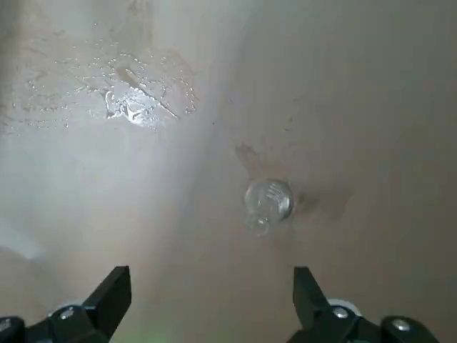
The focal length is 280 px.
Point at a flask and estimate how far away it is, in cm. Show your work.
Position in the image: (268, 200)
Edges: (269, 179), (269, 229)
Span in pixels = 229 − 179 = 50 px
Real span ≈ 10.4 cm
Distance = focal length × real span / span in pixels = 280 × 10.4 / 50 = 58.2 cm
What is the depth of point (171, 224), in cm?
61.0
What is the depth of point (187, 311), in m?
0.639
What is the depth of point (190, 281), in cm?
62.3
